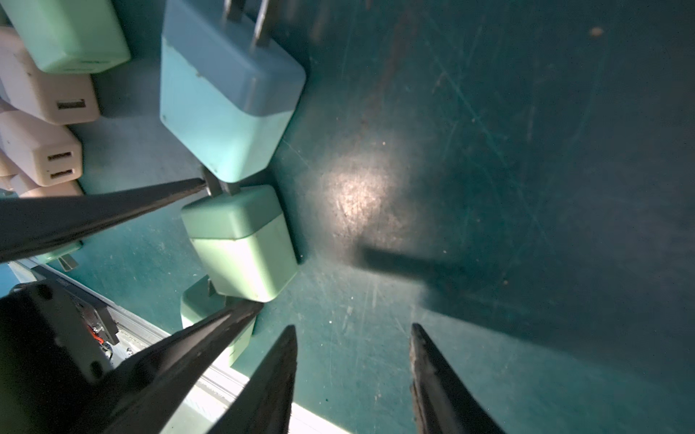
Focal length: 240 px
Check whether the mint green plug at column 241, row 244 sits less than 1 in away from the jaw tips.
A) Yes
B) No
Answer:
B
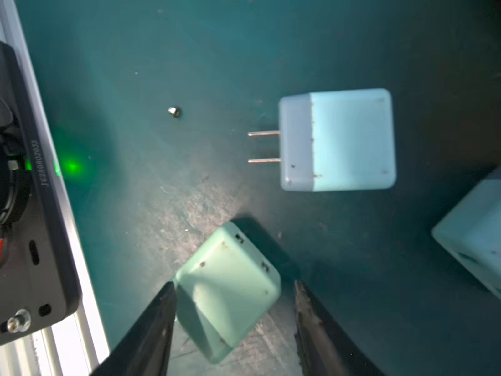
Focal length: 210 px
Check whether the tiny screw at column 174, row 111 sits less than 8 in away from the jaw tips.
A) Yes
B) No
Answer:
A
